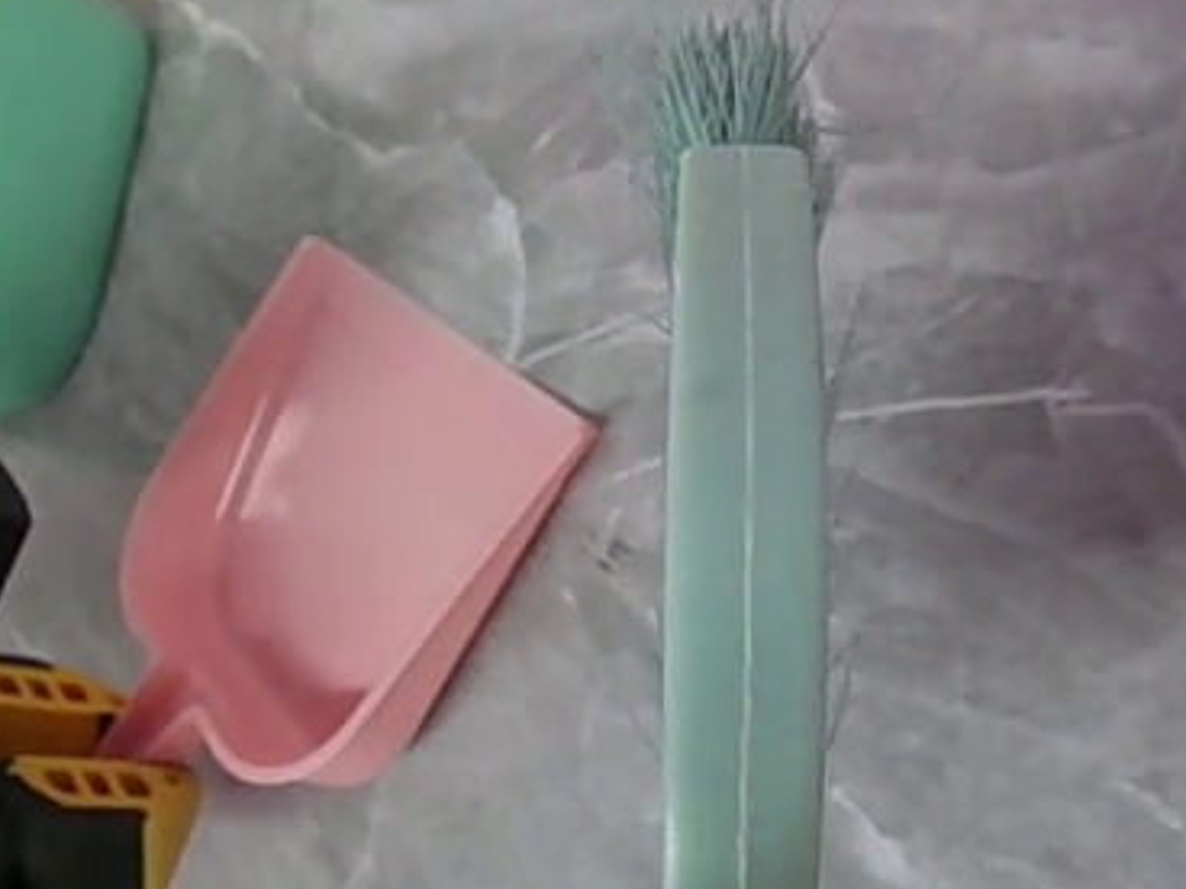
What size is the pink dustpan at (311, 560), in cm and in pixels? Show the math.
True size ≈ 13.4 cm
Opposite edges: (202, 743), (450, 332)
Size in pixels = sqrt((450 - 202)^2 + (743 - 332)^2) = 480 px
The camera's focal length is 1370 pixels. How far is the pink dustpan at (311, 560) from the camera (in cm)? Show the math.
Distance from the camera = focal length * true size / size in pixels = 1370 * 13.4 / 480 = 38.2 cm
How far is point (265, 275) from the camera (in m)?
0.42
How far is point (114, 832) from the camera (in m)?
0.32
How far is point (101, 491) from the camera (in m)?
0.47
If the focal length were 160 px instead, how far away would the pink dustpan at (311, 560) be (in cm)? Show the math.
Distance from the camera = focal length * true size / size in pixels = 160 * 13.4 / 480 = 4.5 cm
